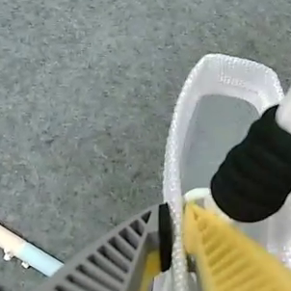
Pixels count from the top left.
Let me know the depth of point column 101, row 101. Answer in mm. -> 365 mm
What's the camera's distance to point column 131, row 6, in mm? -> 420 mm
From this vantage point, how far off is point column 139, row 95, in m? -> 0.375 m
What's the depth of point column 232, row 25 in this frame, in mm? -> 432 mm
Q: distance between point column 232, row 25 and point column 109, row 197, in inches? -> 8.7 in
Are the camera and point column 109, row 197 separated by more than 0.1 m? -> yes
